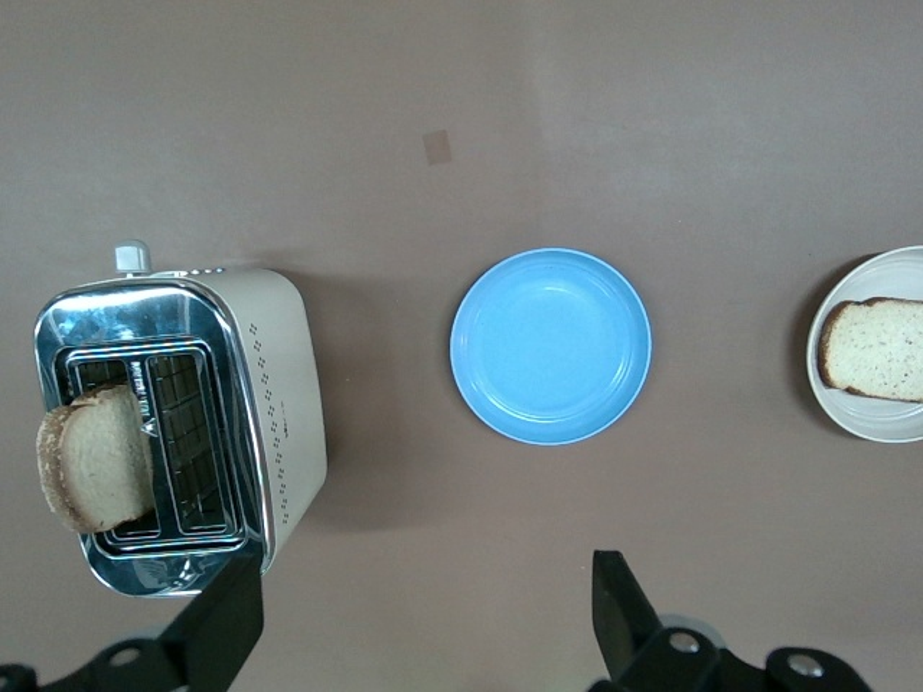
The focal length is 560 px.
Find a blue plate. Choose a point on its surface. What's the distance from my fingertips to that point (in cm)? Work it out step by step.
Where the fingertips would meet: pixel (431, 563), depth ≈ 16.4 cm
Blue plate: pixel (550, 349), depth ≈ 56.9 cm
Ahead = object depth − fingertip depth = 56.9 − 16.4 = 40.5 cm
Right of the fingertips ≈ 9.6 cm
Down from the fingertips ≈ -6.5 cm
Distance = √(ahead² + right² + down²) = √(40.5² + 9.6² + (-6.5)²) = 42.1 cm
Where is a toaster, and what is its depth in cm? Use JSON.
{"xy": [209, 345], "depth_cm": 39.6}
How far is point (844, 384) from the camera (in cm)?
56.1
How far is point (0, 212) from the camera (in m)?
0.560
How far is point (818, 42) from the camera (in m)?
0.519
